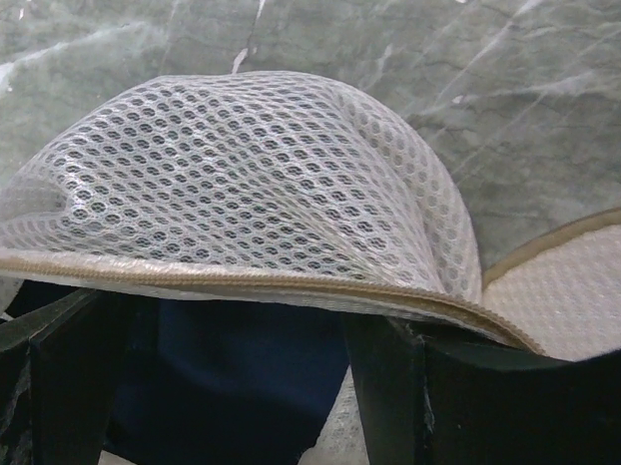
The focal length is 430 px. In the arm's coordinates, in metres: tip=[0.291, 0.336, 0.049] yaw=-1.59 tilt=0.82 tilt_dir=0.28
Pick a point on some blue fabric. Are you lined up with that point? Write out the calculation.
Blue fabric: at (224, 401)
Where the gripper would land, going straight down: (268, 261)
Offset right in the picture ~ -0.013 m
Offset up in the picture ~ -0.055 m
Picture right, in the arm's axes = (cos(yaw), sin(yaw)) = (cos(-1.59), sin(-1.59)) = (-0.019, -1.000)
Picture up, in the arm's axes = (-sin(yaw), cos(yaw)) = (1.000, -0.019)
Move = offset right * picture right + offset up * picture up = -0.013 * (-0.019, -1.000) + (-0.055) * (1.000, -0.019) = (-0.055, 0.014) m
New position = tip + move = (0.291, 0.336) + (-0.055, 0.014) = (0.236, 0.350) m
Distance to move = sqrt((-0.055)**2 + 0.014**2) = 0.057 m
Lined up (within 0.02 m)? 0.057 >= 0.02, so no
